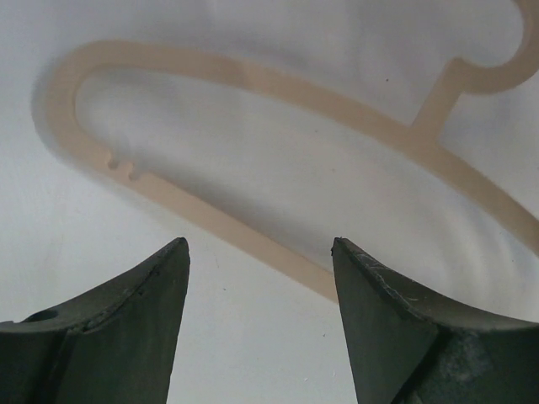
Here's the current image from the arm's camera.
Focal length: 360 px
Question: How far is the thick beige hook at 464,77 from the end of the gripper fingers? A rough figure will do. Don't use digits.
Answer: twenty-five centimetres

